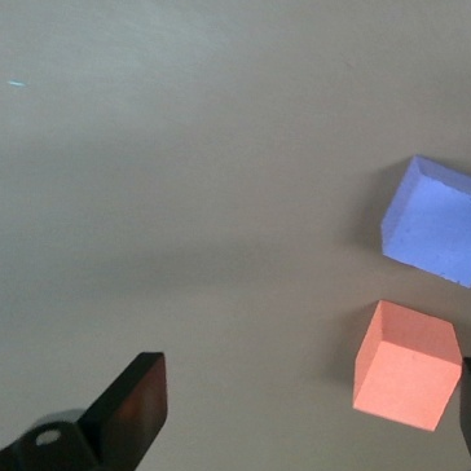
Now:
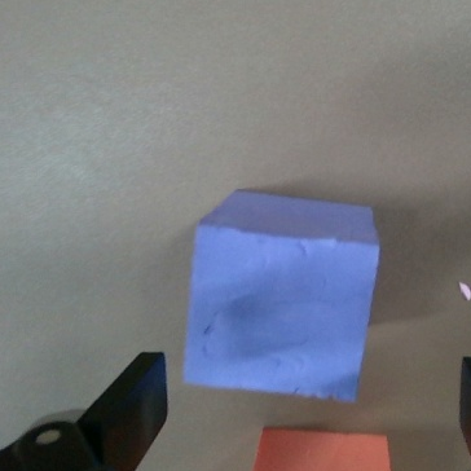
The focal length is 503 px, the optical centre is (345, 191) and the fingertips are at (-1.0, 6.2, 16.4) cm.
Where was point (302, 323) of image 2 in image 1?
[458, 240]
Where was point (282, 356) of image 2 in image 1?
[441, 254]
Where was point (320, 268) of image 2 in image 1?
out of view
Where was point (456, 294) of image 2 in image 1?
out of view
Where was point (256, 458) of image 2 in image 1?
[375, 315]
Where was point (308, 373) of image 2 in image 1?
[450, 267]
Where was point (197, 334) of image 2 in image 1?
[401, 231]
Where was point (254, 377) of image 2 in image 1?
[421, 262]
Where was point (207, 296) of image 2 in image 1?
[412, 212]
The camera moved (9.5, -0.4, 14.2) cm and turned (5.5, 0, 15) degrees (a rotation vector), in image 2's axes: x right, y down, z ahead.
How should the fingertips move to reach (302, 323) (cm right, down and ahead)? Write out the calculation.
Match in image 1: (458, 240)
Lens distortion: small
With the camera's turn undone = (458, 240) rotated by (-5.5, 0, -15) degrees = (475, 257)
Parallax in x = 475 - 302 = 173 px
Pixels from centre = 475 - 345 = 130 px
Depth = (focal length × move right - pixels from centre × move ahead) / parallax = (503 × 9.5 - 130 × 14.2) / 173 = (4778.5 - 1846) / 173 = 2932.5 / 173 = 17.0 cm
Right of the camera = (x - centre x) × depth / focal length = (302 - 345) × 17.0 / 503 = -1.5 cm
Down from the camera = (y - centre y) × depth / focal length = (323 - 191) × 17.0 / 503 = 4.5 cm
From the fingertips = (right, down, depth) - fingertips = (-1.5, 4.5, 17.0) - (-1.0, 6.2, 16.4) = (-0.5, -1.7, 0.6) cm
Between the fingers? maybe
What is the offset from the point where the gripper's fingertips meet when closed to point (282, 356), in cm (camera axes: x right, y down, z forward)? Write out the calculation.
Match in image 1: (441, 254)
Lens distortion: small
With the camera's turn undone = (441, 254) rotated by (-5.5, 0, -15) degrees = (462, 276)
Parallax in x = 462 - 282 = 180 px
Pixels from centre = 462 - 345 = 117 px
Depth = (focal length × move right - pixels from centre × move ahead) / parallax = (503 × 9.5 - 117 × 14.2) / 180 = (4778.5 - 1661.4) / 180 = 3117.1 / 180 = 17.3 cm
Right of the camera = (x - centre x) × depth / focal length = (282 - 345) × 17.3 / 503 = -2.2 cm
Down from the camera = (y - centre y) × depth / focal length = (356 - 191) × 17.3 / 503 = 5.7 cm
From the fingertips = (right, down, depth) - fingertips = (-2.2, 5.7, 17.3) - (-1.0, 6.2, 16.4) = (-1.2, -0.5, 0.9) cm
Between the fingers? maybe
